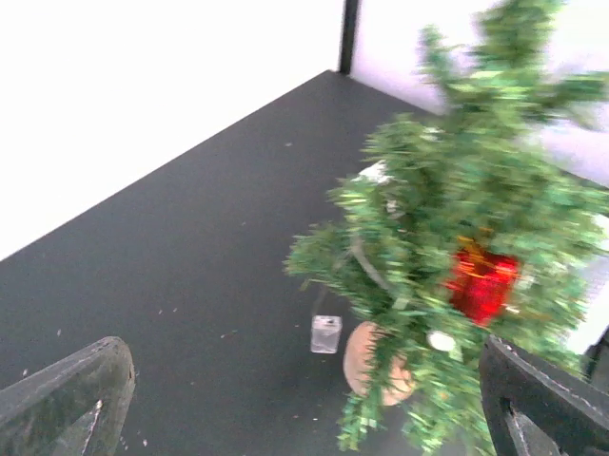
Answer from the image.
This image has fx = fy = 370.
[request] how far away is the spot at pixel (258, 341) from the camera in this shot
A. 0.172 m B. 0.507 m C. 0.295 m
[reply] B. 0.507 m
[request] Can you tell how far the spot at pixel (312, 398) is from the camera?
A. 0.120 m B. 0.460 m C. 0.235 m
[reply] B. 0.460 m
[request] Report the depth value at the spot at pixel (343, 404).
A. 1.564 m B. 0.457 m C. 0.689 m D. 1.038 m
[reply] B. 0.457 m
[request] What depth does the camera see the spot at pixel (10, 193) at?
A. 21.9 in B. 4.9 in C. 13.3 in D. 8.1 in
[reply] A. 21.9 in
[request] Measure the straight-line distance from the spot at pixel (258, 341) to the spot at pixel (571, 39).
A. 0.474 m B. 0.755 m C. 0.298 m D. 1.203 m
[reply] B. 0.755 m
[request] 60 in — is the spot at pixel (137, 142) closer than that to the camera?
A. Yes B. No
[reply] A. Yes
